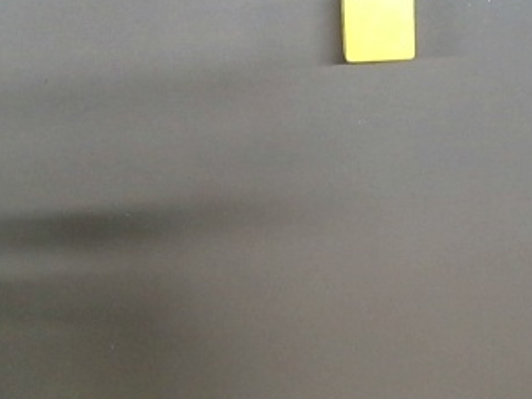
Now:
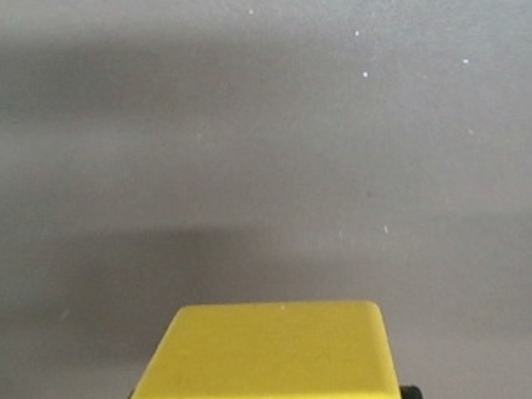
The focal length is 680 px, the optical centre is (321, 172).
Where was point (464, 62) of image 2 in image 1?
out of view
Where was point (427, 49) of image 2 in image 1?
out of view
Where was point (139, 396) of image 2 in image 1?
moved
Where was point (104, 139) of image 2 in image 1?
out of view
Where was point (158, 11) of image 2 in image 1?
out of view
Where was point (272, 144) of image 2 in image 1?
out of view
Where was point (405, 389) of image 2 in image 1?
on the gripper
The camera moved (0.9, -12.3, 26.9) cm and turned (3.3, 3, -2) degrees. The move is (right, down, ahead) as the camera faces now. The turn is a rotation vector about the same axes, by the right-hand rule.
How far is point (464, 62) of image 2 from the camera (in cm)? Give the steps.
In image 1: out of view, so can't triangulate
Depth ≈ 24.4 cm
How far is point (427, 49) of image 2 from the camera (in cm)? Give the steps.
In image 1: out of view, so can't triangulate
Depth ≈ 24.3 cm
